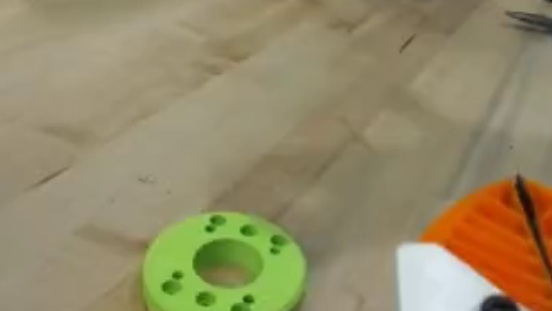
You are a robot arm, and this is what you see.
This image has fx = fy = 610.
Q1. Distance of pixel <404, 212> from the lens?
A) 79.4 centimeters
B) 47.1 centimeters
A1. B

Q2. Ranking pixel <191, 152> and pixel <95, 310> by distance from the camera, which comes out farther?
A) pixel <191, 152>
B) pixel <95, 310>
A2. A

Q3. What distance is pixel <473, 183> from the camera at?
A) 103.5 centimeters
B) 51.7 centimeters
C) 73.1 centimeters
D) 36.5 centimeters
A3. B

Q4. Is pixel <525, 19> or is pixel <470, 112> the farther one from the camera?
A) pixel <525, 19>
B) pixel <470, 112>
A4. A

